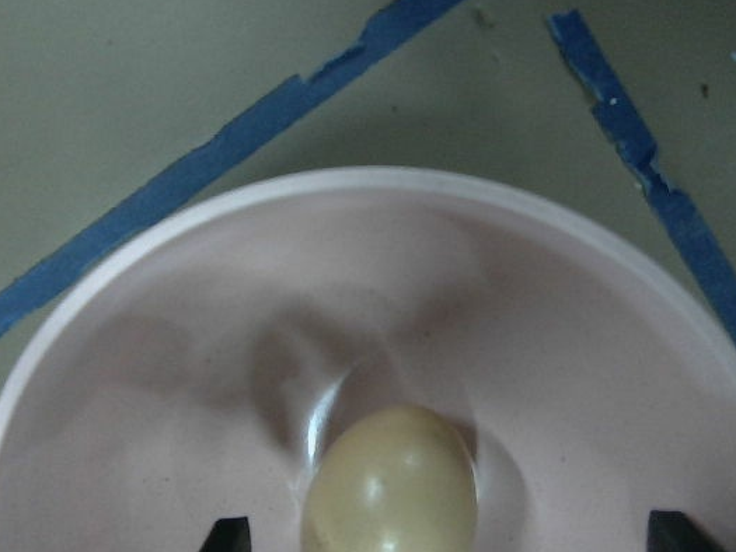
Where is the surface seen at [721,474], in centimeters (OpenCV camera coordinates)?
(8.4, 4.7, 14.9)

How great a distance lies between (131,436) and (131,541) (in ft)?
0.086

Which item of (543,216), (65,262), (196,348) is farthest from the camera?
(65,262)

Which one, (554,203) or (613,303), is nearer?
(613,303)

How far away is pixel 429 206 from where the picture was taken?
0.460 feet

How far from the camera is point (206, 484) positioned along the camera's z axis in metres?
0.173

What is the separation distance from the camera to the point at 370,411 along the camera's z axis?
0.178 metres

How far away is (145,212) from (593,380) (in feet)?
0.414

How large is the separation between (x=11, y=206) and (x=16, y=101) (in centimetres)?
2.8

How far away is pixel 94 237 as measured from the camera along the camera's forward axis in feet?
0.590

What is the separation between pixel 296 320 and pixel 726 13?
136 mm

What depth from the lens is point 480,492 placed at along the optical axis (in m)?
0.180

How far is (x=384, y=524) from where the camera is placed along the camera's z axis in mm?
146

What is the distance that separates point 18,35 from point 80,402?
0.098 meters

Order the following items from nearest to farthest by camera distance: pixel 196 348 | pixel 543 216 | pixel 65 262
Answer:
pixel 543 216 → pixel 196 348 → pixel 65 262

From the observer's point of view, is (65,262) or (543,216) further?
(65,262)

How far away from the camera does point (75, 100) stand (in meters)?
0.175

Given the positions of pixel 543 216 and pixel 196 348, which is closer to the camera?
pixel 543 216

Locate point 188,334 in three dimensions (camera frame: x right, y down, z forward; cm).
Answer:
(-4.3, 1.4, 15.6)

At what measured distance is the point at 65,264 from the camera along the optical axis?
18.1 cm

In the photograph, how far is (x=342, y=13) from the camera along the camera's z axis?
16.8cm

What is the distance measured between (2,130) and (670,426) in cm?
18.7

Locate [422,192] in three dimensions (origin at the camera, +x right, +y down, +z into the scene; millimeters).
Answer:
(11, -17, 136)
